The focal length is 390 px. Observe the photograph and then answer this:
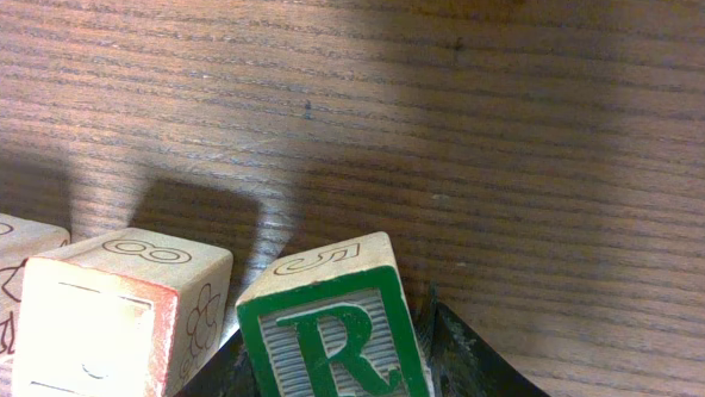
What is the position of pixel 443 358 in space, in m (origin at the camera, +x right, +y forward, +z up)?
(0.020, 0.084, -0.035)

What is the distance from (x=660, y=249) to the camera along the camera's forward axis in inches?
3.72

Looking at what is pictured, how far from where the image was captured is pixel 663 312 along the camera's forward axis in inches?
3.77

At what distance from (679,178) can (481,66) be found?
0.176ft

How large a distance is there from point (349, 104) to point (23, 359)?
8.5 cm

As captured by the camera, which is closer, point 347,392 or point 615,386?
point 347,392

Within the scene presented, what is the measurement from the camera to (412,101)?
3.67 inches

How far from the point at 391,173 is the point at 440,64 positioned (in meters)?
0.028

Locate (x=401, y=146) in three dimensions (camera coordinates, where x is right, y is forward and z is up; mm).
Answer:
(12, 94, 13)

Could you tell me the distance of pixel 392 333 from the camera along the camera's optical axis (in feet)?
0.220

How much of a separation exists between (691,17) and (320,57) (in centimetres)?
8.4

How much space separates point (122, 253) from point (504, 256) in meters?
0.087

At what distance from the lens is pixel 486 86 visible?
0.092 meters

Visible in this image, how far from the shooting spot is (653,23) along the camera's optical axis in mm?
90

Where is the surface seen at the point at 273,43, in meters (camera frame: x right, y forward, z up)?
(-0.019, 0.093, 0.037)

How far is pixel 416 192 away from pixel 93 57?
0.288 feet

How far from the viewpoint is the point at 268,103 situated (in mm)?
94

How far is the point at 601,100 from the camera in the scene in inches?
3.61

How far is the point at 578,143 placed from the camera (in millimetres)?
93

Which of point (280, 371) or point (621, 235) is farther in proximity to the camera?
point (621, 235)
